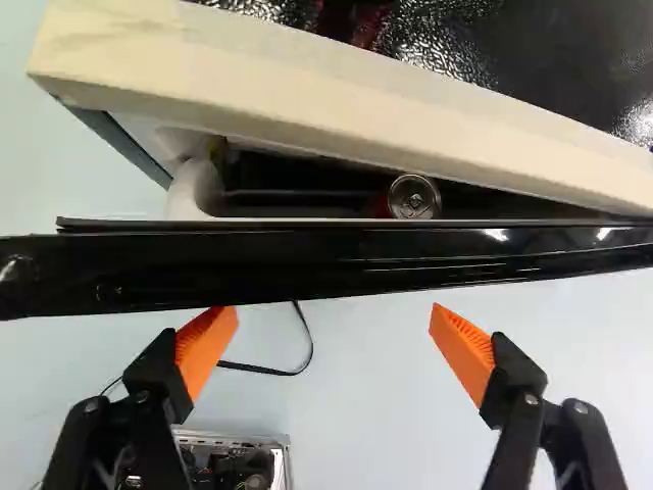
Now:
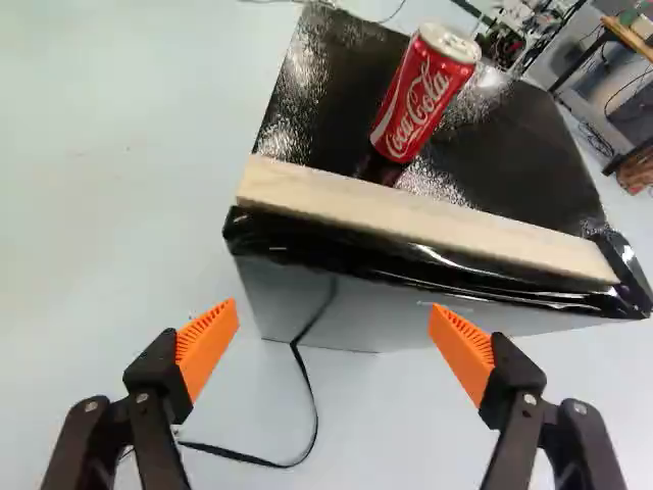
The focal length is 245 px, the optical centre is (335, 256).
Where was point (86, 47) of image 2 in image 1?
out of view
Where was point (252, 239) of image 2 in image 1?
moved
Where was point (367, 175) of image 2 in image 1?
[317, 25]
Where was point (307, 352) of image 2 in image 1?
hidden
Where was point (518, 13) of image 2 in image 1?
out of view
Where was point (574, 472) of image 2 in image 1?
on the gripper
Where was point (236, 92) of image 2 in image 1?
out of view
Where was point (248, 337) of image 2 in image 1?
hidden
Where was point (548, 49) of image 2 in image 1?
out of view
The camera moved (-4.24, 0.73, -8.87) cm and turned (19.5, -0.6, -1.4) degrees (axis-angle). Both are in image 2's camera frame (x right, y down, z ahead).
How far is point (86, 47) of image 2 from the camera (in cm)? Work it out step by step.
Match in image 1: out of view, so can't triangulate
Estimated depth ~ 122.3 cm
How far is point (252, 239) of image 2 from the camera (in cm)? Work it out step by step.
Match in image 1: it moved, so can't triangulate
Estimated depth ~ 21.7 cm
